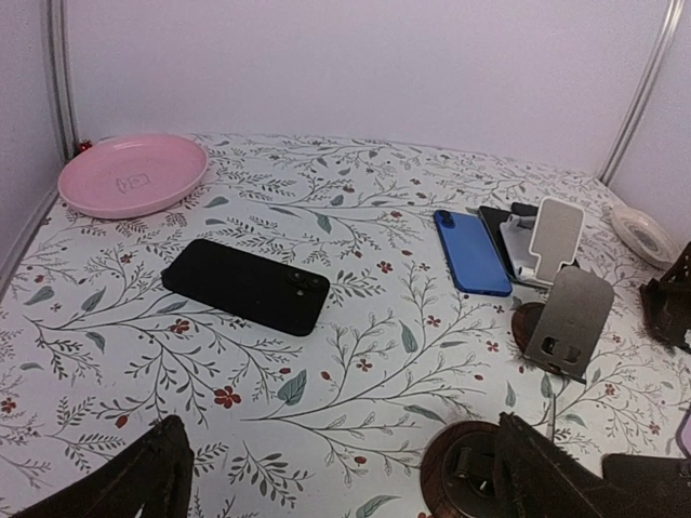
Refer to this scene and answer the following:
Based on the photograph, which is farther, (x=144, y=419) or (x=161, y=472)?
(x=144, y=419)

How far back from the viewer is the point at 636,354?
0.34 m

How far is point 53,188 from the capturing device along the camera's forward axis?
0.44 m

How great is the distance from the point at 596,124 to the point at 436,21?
49.6 centimetres

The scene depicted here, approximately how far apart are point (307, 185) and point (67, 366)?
0.35 m

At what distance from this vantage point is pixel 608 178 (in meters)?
0.80

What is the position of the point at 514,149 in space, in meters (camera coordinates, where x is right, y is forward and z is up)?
(0.361, 0.711, 0.233)

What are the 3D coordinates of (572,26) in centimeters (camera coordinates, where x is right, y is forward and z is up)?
(45.0, 53.2, 45.6)

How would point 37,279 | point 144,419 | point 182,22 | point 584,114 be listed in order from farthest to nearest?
1. point 584,114
2. point 182,22
3. point 37,279
4. point 144,419

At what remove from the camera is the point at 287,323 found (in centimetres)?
29.7

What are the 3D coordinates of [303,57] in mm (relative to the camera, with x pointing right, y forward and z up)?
(-65, 512, 312)

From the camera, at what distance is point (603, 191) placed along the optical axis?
28.63 inches

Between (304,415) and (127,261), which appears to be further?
(127,261)

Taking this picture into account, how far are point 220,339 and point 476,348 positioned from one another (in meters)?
0.22

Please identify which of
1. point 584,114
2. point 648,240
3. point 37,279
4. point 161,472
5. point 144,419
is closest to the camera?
point 161,472

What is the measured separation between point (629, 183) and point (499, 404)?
82.4 centimetres

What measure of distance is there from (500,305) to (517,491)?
1.030 feet

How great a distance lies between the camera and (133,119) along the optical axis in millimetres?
506

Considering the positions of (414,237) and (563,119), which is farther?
(563,119)

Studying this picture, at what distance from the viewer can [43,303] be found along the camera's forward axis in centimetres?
25.8

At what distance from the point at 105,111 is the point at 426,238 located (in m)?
0.54

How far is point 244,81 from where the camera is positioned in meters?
0.52

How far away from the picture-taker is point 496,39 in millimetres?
540
